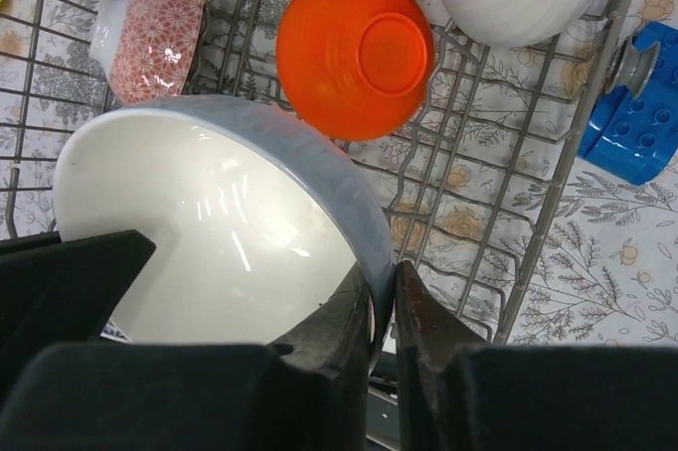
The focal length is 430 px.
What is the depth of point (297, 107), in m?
0.286
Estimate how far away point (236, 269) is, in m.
0.184
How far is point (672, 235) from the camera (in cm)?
29.5
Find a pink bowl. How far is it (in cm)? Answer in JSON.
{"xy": [148, 16], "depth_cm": 29.0}
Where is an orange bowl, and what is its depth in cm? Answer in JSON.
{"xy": [354, 39], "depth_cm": 24.5}
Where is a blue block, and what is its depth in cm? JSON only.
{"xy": [631, 135], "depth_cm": 26.2}
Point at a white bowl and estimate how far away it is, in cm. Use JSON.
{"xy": [512, 9], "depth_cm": 23.5}
